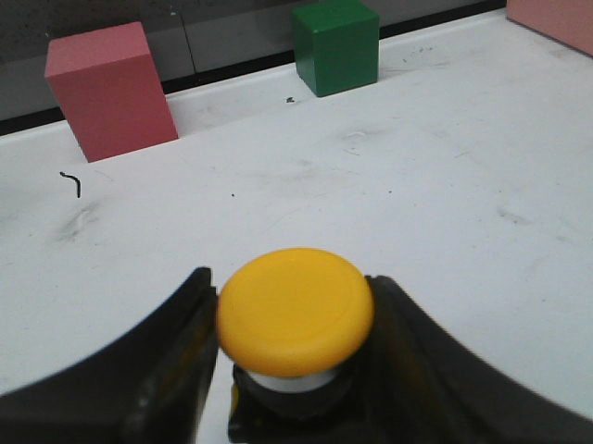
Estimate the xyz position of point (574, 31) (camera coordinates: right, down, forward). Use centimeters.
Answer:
(20.1, -12.3, 33.2)

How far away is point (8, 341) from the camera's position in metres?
0.19

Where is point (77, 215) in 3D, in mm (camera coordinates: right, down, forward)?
(-122, 8, 255)

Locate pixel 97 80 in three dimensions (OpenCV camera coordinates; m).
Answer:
(-0.115, -0.070, 0.264)

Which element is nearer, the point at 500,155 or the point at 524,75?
the point at 500,155

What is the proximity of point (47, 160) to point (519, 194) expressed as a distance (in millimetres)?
286

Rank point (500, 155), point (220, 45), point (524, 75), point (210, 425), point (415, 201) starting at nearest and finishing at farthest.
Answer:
1. point (210, 425)
2. point (415, 201)
3. point (500, 155)
4. point (524, 75)
5. point (220, 45)

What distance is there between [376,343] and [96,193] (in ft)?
0.72

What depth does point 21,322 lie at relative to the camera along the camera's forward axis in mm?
200

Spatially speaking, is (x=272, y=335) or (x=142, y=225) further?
(x=142, y=225)

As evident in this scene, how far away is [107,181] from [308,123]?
13.1 cm

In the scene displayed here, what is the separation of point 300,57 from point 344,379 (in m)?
0.28

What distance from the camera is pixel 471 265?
201 millimetres

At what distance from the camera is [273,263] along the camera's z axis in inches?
4.42

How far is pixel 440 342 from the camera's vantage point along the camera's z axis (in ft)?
0.28

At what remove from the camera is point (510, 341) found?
172 mm

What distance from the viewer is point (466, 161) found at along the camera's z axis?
0.26m

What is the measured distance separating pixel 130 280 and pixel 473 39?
12.78 inches

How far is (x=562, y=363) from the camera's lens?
0.16 metres

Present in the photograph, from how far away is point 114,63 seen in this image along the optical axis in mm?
261

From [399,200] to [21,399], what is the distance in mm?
200

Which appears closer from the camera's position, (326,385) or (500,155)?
(326,385)

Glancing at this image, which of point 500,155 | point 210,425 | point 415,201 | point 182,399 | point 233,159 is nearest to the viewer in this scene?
point 182,399
